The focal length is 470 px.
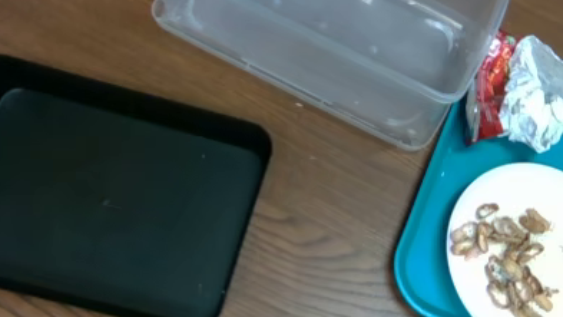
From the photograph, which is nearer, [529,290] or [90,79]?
[529,290]

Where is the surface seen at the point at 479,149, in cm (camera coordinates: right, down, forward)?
(20.6, -1.0, 46.3)

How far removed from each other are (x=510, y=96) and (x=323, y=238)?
0.760ft

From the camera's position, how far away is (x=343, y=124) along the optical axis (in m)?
0.472

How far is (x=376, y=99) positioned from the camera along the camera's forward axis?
0.425 m

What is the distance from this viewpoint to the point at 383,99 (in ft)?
1.376

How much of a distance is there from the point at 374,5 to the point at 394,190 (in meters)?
0.221

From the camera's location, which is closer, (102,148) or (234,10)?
(234,10)

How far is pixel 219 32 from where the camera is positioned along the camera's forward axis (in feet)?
1.546

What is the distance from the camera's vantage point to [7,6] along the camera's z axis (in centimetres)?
51.4

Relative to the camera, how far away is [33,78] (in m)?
0.465

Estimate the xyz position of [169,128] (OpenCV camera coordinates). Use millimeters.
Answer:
(-103, -27, 462)

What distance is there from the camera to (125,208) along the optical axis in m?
0.432

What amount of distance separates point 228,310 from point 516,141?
0.336 meters

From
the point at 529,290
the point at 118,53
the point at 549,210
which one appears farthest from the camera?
the point at 118,53

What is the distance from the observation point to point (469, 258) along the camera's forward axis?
0.412 m

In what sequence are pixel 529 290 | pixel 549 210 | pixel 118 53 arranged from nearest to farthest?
pixel 529 290, pixel 549 210, pixel 118 53

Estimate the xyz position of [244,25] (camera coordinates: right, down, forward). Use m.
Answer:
(-0.031, -0.119, 0.437)

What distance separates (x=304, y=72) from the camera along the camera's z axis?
45.1 centimetres

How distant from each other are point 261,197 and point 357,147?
0.354 ft

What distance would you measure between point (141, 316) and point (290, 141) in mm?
203

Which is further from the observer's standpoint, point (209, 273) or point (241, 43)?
point (241, 43)

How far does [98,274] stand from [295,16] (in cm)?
32.3
